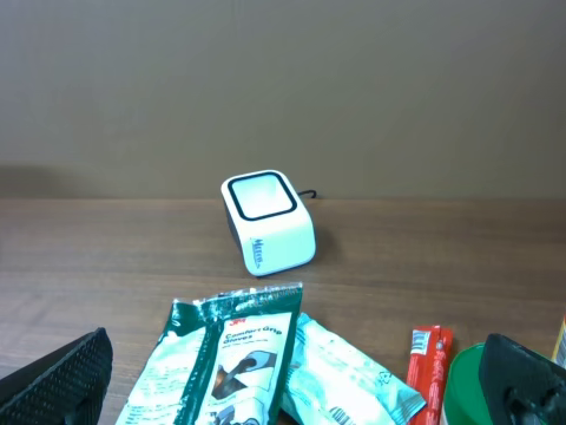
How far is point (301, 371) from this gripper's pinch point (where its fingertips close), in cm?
21.2

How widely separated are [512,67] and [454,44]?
0.277 ft

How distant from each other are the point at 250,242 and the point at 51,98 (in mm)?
490

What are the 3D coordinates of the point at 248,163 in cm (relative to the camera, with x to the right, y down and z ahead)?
(-5.8, -8.2, 64.5)

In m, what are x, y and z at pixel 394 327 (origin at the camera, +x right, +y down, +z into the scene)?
(0.105, 0.108, 0.356)

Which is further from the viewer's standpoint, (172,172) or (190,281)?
(172,172)

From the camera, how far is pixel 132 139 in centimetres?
67.2

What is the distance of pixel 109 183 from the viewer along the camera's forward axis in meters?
0.72

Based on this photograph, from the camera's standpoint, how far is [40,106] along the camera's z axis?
0.68 meters

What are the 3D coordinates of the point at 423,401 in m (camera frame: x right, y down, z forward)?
(0.099, 0.133, 0.264)

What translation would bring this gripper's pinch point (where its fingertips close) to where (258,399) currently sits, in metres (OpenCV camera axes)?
(-0.019, 0.089, 0.158)

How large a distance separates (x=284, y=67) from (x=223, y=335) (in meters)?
0.40

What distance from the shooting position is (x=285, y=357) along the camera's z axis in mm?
289

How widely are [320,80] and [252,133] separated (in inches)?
5.38

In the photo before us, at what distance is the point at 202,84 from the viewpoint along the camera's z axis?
600 millimetres

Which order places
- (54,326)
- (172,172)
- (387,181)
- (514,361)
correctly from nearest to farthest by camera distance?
(514,361)
(54,326)
(387,181)
(172,172)

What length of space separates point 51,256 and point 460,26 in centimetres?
64.0

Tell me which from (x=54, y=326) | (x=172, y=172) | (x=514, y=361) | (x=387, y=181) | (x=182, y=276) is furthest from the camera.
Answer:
(x=172, y=172)

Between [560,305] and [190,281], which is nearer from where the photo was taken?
[560,305]

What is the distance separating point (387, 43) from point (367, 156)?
16.5 cm

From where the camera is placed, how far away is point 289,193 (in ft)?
1.58

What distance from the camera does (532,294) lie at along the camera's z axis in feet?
1.23

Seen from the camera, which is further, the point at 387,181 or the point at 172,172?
the point at 172,172

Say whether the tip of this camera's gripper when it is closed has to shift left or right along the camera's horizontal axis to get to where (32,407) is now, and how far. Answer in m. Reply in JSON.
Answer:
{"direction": "left", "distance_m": 0.048}

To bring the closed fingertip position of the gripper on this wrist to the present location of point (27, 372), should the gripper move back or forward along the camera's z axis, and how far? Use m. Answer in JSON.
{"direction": "back", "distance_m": 0.023}

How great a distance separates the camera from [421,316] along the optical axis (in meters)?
0.36

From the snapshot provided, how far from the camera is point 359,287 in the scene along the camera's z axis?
1.361 ft
